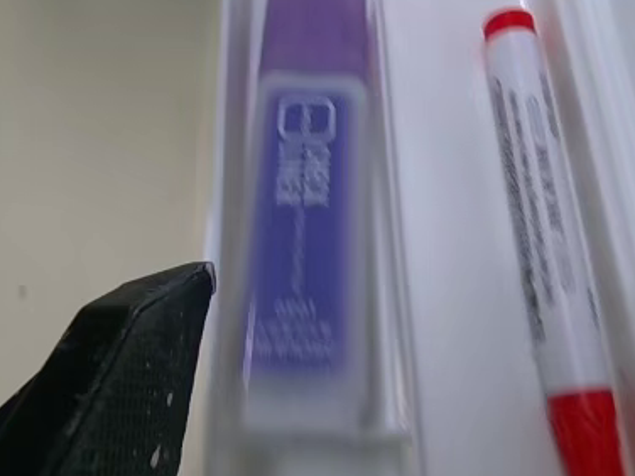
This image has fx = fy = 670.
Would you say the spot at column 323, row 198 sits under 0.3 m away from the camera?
Yes.
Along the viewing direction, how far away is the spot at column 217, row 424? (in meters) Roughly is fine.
0.14
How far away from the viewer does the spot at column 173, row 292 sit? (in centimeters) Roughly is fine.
9
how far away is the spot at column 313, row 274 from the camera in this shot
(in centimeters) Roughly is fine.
14
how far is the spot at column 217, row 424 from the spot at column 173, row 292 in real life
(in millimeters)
58
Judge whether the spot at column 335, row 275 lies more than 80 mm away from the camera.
Yes.
